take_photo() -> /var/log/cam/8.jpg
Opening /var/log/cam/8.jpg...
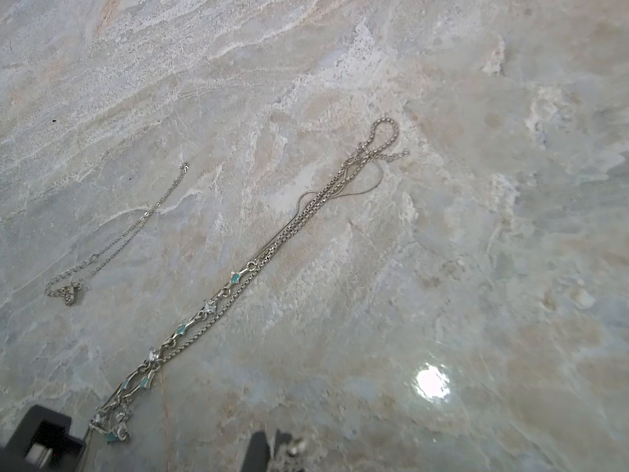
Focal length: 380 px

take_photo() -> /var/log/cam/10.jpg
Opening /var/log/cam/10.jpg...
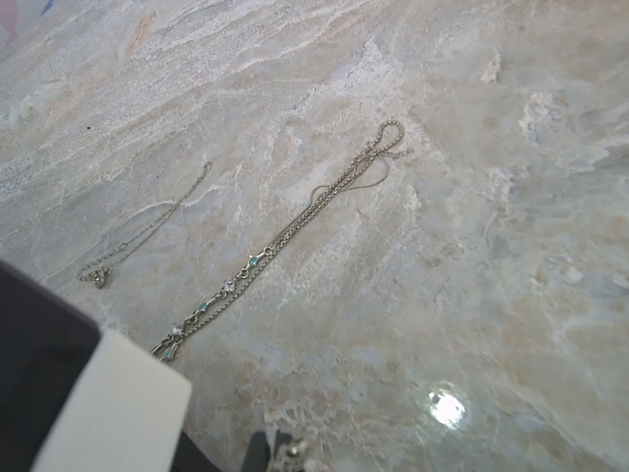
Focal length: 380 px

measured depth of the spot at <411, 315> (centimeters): 18
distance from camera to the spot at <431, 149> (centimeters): 22
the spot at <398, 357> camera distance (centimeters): 17
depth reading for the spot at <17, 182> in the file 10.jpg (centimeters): 30
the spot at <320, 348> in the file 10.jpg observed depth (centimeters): 18
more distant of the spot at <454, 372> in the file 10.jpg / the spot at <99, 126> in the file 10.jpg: spot at <99, 126> in the file 10.jpg
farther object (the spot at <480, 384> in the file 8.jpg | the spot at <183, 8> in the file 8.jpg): spot at <183, 8> in the file 8.jpg
